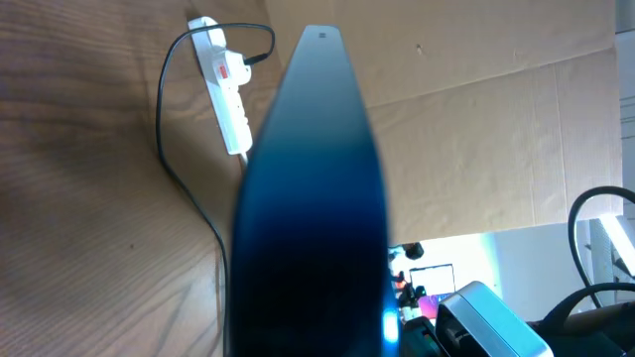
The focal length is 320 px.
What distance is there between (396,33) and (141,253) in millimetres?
763

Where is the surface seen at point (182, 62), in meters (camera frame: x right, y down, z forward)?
(-0.191, -0.161, 0.445)

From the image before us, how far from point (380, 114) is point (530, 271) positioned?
126.41 inches

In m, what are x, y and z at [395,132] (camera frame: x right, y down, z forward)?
(0.207, -0.127, 0.883)

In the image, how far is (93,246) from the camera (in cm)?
26.6

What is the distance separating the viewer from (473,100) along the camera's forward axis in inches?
32.12

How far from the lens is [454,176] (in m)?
0.880

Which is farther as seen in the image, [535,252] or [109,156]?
[535,252]

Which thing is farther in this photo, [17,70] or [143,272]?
[143,272]

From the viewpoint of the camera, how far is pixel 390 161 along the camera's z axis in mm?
910

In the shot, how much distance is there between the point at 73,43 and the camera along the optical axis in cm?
28.4

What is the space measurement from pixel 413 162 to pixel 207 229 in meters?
0.630

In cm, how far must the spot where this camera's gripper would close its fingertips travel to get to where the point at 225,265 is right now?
38.7

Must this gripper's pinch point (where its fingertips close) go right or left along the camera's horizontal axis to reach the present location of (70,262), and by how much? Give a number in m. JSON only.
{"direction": "left", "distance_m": 0.191}

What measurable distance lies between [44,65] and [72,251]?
0.149 m

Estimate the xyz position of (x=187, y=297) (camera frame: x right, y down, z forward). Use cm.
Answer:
(-15.0, 13.5, 36.3)

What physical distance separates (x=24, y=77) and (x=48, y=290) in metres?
0.158

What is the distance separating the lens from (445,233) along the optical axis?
0.938 meters

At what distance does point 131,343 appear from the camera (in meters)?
0.283

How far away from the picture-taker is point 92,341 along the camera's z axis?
0.821ft

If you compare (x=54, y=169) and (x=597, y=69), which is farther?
(x=597, y=69)

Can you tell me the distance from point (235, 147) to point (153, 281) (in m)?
0.249

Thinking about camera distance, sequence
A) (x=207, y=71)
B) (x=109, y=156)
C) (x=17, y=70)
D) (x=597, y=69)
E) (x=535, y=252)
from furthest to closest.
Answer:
(x=535, y=252), (x=597, y=69), (x=207, y=71), (x=109, y=156), (x=17, y=70)

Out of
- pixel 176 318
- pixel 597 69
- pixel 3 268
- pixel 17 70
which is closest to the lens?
pixel 3 268

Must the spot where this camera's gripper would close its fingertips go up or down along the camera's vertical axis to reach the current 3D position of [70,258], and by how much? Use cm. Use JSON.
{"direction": "down", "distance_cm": 2.8}

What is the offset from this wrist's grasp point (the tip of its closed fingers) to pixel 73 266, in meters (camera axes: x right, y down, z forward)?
(-0.190, 0.034, 0.152)

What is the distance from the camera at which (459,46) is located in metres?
0.789
